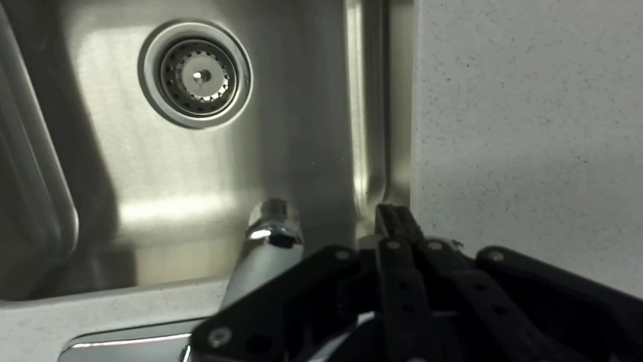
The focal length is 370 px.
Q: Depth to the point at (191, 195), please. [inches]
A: 17.9 inches.
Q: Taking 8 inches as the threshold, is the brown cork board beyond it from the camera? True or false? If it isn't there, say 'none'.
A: none
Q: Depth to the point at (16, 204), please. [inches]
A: 15.3 inches.
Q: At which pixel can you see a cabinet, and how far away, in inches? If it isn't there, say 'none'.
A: none
